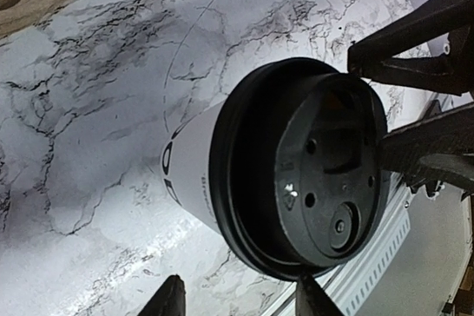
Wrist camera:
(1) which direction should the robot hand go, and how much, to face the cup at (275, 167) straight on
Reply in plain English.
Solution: 10 mm to the right and 45 mm up, then it's aligned.
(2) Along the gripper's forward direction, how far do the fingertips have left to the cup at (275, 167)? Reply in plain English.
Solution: The cup at (275, 167) is 7 mm ahead.
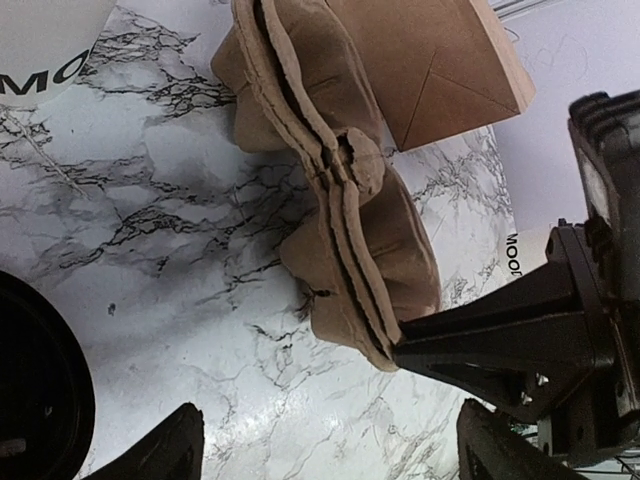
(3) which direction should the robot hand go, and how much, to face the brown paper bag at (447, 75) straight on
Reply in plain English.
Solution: 98 mm to the right and 114 mm up, then it's aligned.
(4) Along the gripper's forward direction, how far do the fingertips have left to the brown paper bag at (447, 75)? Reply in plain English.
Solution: The brown paper bag at (447, 75) is 215 mm ahead.
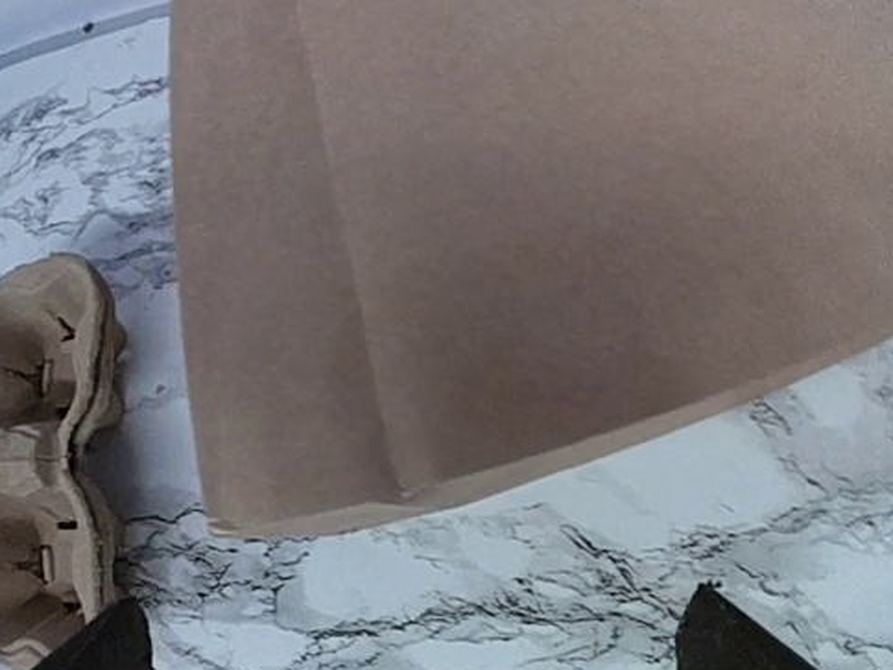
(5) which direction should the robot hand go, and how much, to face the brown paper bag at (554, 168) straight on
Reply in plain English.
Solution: 43 mm to the right and 48 mm up, then it's aligned.
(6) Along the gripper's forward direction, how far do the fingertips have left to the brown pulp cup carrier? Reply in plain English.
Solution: The brown pulp cup carrier is 159 mm ahead.
